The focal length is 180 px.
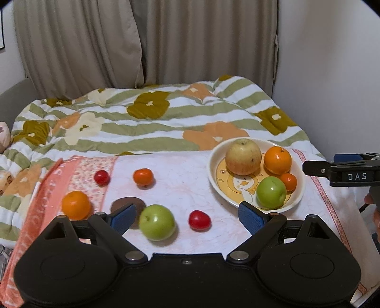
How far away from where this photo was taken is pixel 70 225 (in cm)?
7.8

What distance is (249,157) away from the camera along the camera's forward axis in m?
0.30

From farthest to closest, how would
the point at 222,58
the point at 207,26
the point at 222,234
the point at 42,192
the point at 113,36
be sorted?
the point at 222,58, the point at 207,26, the point at 113,36, the point at 42,192, the point at 222,234

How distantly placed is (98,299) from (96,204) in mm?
307

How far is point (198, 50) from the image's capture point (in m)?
1.10

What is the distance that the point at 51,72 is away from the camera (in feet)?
3.36

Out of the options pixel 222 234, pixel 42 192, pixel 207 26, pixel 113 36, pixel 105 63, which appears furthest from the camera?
pixel 105 63

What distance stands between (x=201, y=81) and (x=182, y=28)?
1.519ft

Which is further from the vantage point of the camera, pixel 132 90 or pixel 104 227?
pixel 132 90

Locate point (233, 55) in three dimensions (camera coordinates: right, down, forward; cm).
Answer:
(35.8, -83.5, 113.3)

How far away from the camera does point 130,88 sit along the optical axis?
1.16 metres

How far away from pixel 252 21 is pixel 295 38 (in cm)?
34.5

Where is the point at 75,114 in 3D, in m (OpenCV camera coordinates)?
(-0.708, -0.322, 0.938)

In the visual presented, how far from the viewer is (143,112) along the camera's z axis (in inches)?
35.88

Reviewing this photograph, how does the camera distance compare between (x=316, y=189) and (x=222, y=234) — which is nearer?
(x=222, y=234)

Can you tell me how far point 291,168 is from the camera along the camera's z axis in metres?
0.33

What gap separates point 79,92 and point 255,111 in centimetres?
138.9

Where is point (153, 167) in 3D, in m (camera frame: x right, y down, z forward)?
(-0.070, 0.006, 0.373)

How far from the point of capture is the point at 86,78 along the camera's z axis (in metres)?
1.12

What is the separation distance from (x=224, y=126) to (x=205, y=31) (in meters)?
0.81

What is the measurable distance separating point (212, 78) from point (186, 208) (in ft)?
4.09

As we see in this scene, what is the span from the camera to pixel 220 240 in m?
0.25

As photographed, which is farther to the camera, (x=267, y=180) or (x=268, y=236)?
(x=267, y=180)
